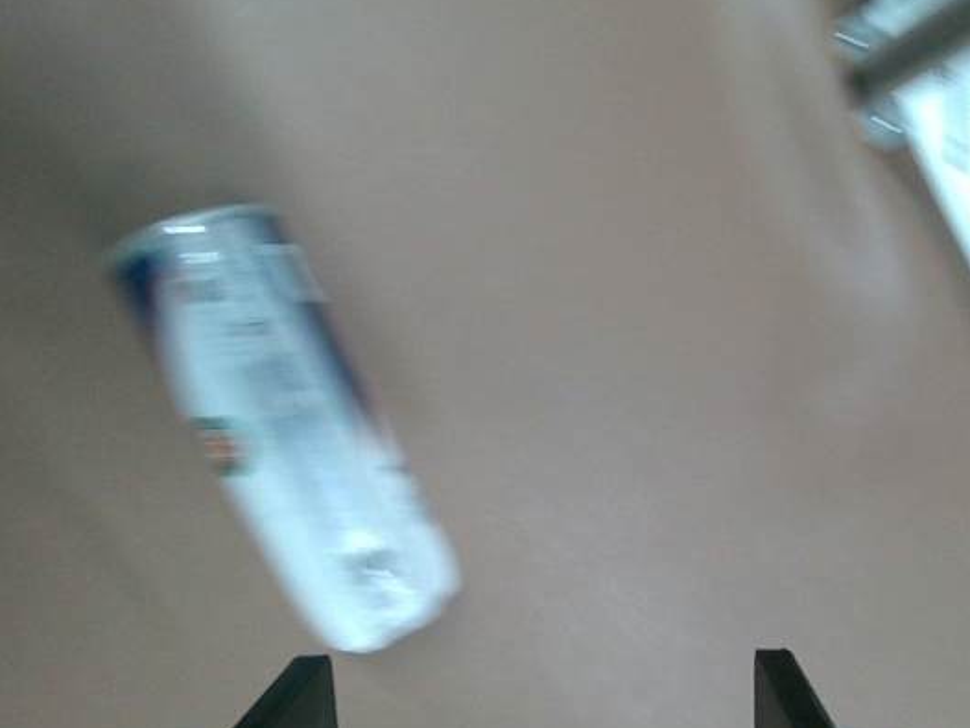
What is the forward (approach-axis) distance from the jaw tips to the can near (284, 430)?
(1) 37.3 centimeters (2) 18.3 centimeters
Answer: 2
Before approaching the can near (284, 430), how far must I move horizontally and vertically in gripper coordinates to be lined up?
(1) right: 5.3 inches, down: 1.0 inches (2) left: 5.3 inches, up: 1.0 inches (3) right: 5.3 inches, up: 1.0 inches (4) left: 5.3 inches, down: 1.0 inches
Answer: 2
